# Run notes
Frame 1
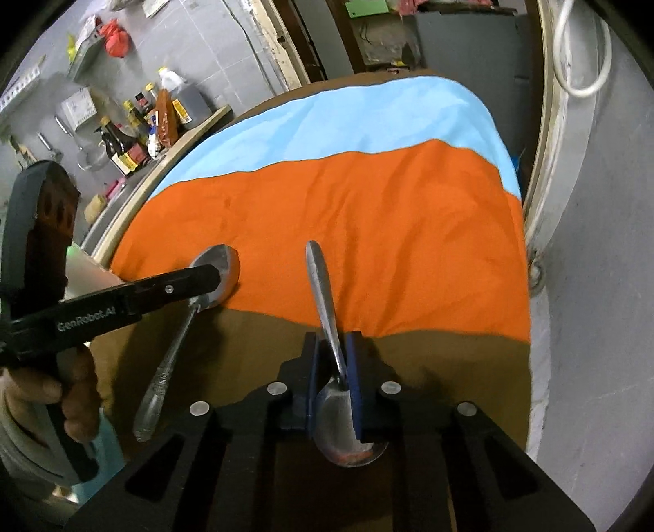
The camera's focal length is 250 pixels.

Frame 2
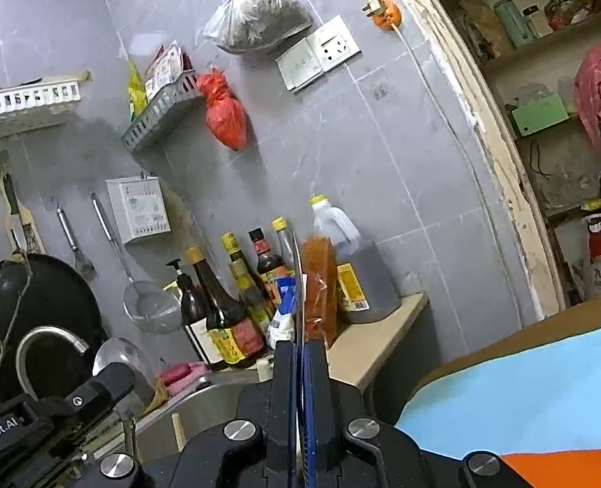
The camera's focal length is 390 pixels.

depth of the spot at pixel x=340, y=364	59.4cm
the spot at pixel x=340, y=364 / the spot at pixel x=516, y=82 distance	170.3cm
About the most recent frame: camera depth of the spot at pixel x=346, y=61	67.6cm
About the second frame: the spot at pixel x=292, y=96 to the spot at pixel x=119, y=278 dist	56.0cm
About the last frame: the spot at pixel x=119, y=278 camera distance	84.1cm
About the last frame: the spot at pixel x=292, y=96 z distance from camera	76.3cm
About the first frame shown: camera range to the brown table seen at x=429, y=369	10.6cm
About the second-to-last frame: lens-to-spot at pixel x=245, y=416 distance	6.6cm
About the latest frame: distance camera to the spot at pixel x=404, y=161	68.4cm
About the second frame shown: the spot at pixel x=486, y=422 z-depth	28.5cm
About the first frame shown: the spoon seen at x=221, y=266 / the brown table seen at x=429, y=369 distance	14.3cm
